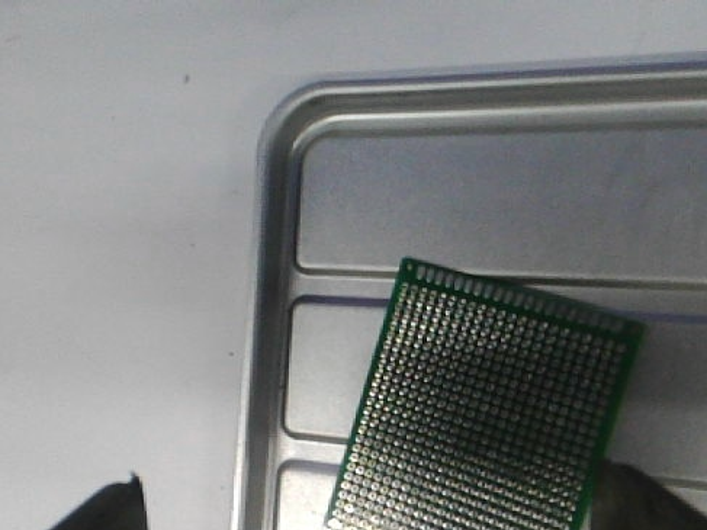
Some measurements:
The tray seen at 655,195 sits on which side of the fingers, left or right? right
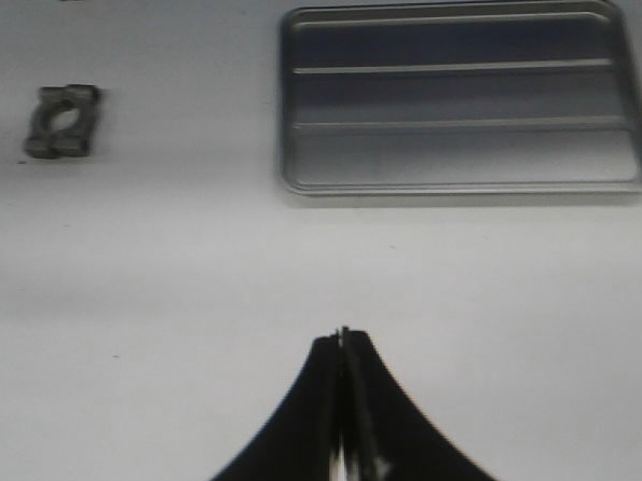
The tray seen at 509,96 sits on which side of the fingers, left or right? right
